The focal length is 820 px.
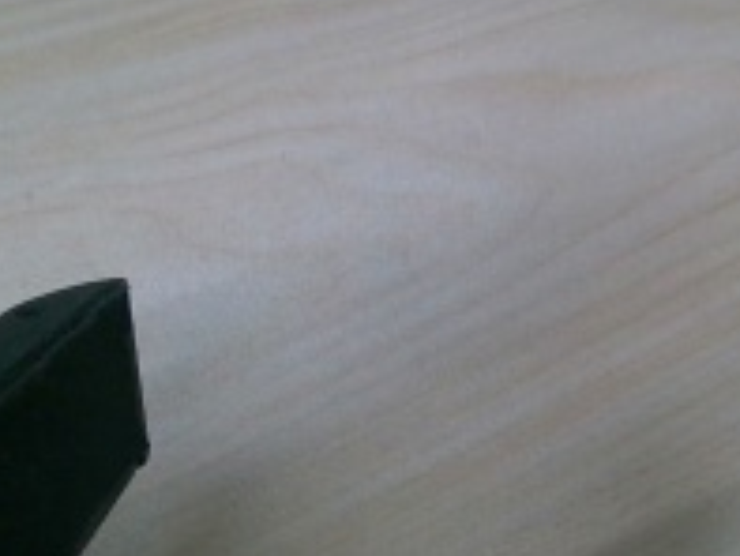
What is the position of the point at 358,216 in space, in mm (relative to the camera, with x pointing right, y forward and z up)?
(-2, 137, 10)

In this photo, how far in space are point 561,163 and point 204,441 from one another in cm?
7.5

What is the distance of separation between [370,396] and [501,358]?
0.070 feet

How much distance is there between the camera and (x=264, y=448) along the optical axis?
122mm

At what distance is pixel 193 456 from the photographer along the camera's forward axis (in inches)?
4.77

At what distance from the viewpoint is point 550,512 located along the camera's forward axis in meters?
0.119

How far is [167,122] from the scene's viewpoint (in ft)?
0.469

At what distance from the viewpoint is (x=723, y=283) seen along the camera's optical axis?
0.133 meters

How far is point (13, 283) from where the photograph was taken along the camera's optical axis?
0.131 m

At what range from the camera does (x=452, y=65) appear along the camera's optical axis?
149 mm

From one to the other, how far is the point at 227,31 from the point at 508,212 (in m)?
0.061

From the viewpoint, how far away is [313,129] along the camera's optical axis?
14.3cm

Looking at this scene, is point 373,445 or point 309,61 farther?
point 309,61

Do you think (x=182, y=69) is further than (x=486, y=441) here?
Yes

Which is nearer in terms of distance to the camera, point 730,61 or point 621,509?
point 621,509

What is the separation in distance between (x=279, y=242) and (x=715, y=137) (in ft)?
0.267

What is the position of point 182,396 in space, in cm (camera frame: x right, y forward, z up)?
(-2.8, 12.5, -1.8)

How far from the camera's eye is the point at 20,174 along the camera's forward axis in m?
0.138

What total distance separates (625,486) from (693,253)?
0.042 metres

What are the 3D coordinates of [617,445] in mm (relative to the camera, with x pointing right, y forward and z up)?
(38, 123, -26)

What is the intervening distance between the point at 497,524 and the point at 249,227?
0.200ft
